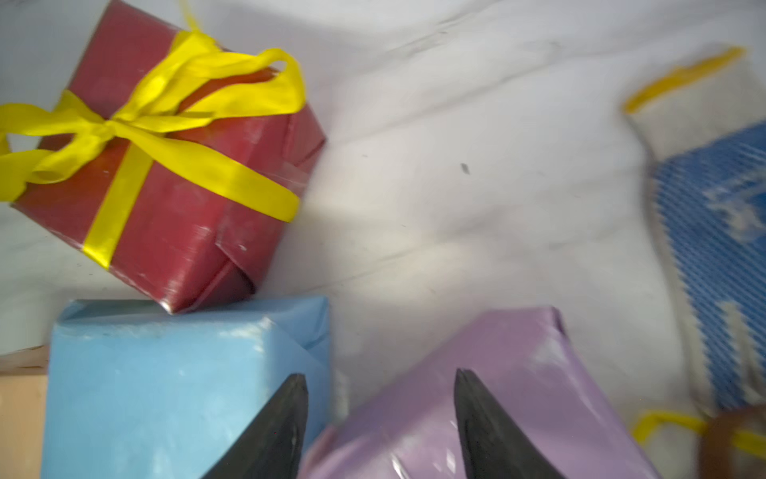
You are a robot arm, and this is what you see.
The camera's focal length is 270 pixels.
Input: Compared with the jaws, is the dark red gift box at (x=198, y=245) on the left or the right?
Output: left
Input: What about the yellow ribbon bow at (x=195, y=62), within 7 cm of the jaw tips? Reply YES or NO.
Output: NO
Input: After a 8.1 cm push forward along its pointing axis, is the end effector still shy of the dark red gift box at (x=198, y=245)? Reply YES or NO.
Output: NO
